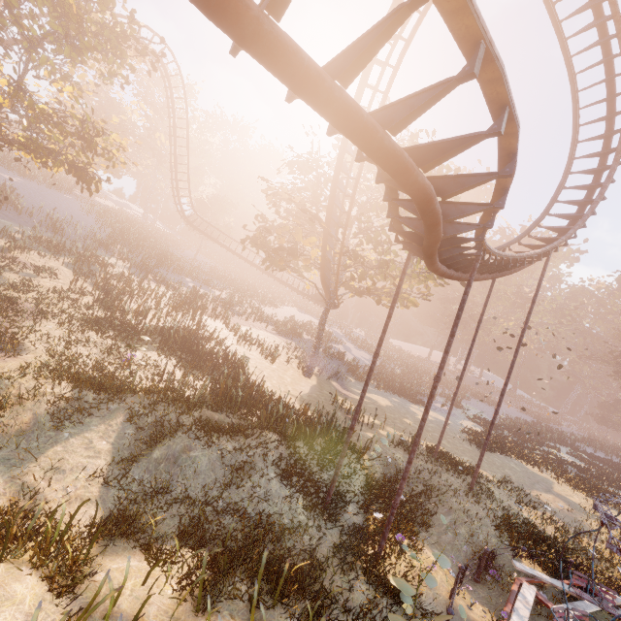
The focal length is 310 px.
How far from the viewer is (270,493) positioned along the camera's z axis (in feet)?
33.2

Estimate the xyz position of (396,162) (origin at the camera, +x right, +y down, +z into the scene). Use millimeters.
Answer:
(1154, -1988, 4172)

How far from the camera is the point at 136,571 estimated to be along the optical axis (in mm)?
6738

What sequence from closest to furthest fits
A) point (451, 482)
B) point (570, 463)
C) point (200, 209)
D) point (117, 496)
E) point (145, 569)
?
point (145, 569), point (117, 496), point (451, 482), point (570, 463), point (200, 209)

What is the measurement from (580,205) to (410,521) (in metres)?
17.6

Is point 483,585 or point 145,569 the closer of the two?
point 145,569

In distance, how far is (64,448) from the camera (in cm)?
888

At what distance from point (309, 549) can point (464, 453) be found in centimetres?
1495

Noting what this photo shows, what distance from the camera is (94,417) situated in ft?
33.8

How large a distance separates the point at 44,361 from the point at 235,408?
7.37 m

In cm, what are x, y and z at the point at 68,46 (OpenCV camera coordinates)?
(-1223, -1336, 1569)

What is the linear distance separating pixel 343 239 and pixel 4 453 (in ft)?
52.1

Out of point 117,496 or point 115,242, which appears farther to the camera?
point 115,242

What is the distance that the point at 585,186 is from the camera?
52.7 ft

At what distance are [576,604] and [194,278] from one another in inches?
1447

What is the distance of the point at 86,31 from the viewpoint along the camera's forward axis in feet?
49.6

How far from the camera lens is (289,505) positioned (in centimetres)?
1016

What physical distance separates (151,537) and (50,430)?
4372 mm

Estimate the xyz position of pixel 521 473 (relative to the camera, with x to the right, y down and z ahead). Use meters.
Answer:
(13.61, 10.55, 20.03)

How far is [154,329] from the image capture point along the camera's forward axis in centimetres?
1828

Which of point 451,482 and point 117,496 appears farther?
point 451,482

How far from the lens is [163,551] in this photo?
281 inches

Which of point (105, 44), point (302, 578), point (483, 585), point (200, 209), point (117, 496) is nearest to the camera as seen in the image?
point (302, 578)
